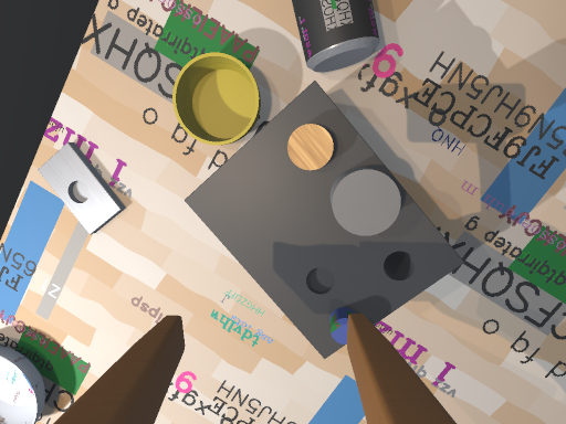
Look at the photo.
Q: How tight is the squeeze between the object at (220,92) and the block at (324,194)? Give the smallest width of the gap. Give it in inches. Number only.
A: 0.5
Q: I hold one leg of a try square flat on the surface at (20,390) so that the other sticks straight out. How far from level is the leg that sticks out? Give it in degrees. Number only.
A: 90
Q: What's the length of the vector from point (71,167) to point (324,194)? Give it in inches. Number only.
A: 9.3
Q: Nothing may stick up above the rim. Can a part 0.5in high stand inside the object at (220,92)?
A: yes
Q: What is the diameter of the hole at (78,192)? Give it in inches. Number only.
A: 0.8
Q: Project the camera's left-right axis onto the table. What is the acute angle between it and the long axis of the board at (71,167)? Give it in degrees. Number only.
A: 53
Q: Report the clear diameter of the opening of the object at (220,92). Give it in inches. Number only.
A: 2.5
